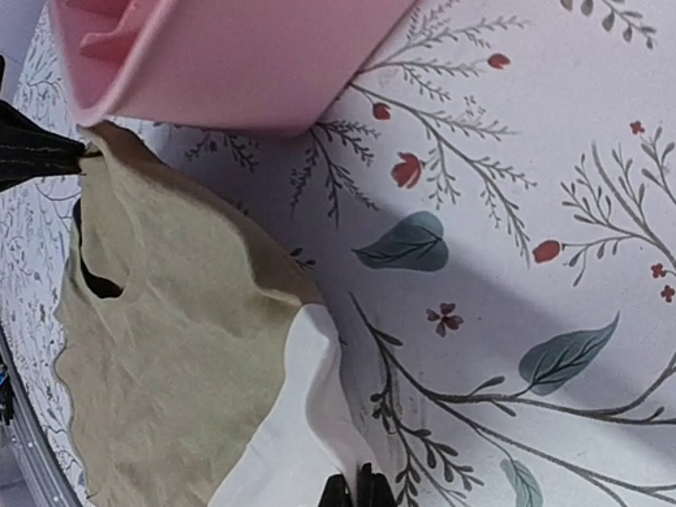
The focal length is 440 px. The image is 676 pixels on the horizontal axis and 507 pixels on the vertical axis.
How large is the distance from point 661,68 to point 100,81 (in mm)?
171

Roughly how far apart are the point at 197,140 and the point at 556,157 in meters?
0.167

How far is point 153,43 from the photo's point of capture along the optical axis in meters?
0.092

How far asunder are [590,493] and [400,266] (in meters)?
0.095

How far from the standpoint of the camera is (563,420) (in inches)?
4.35

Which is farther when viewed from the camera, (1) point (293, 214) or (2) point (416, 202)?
(1) point (293, 214)

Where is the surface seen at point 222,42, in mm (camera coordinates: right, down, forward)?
(-31, -56, 106)

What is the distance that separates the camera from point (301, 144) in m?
0.170

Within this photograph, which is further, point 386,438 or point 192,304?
point 192,304

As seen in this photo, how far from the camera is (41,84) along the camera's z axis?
1.358 ft

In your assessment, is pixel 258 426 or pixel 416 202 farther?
pixel 258 426

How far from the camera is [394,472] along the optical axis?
5.59 inches

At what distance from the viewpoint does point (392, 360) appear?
0.144 metres

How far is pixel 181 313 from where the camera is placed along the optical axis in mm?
188

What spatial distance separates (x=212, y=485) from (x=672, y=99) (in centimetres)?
24.5

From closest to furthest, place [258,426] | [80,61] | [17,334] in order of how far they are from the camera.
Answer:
[80,61] → [258,426] → [17,334]

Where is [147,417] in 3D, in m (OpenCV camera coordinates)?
(-0.113, 0.096, 0.233)

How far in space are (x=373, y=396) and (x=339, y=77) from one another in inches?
4.40

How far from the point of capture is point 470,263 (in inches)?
5.12

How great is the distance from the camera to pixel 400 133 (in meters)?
0.145

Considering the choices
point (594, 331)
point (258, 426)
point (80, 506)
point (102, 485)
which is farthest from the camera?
point (80, 506)

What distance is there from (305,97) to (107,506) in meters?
0.324

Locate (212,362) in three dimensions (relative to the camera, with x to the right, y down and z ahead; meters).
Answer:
(-0.054, 0.047, 0.182)
